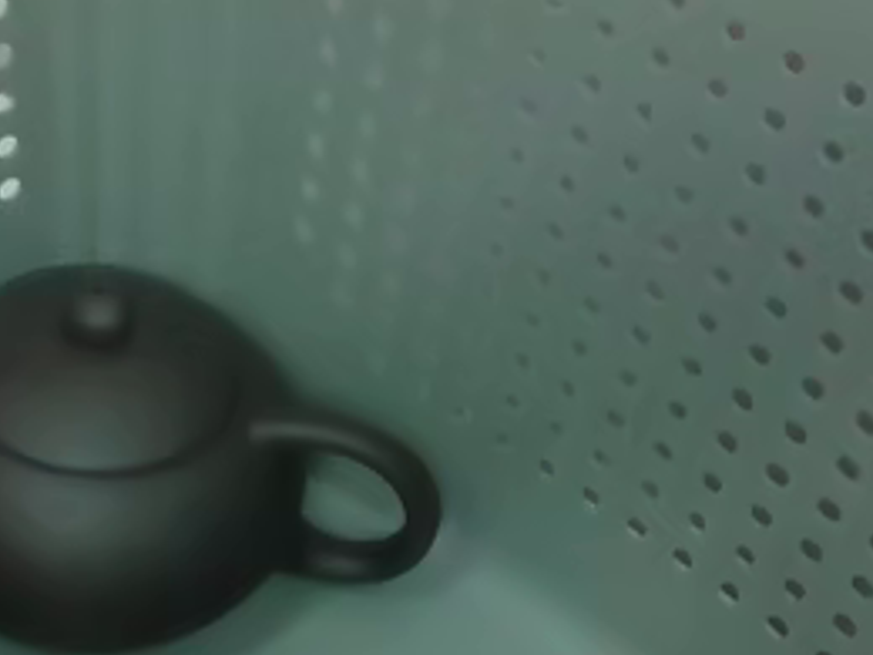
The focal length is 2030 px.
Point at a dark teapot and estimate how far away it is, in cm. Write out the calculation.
Location: (95, 448)
Opposite edges: (105, 270), (184, 634)
Span in the image = √((184 - 105)² + (634 - 270)²) = 372 px
Real span ≈ 7.4 cm
Distance from the camera = focal length · real span / span in the image = 2030 · 7.4 / 372 = 40.4 cm
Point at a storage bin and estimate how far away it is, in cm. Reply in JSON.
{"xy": [767, 230], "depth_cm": 31.6}
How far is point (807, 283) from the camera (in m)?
0.315
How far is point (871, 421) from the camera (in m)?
0.322
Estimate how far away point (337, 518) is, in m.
0.422
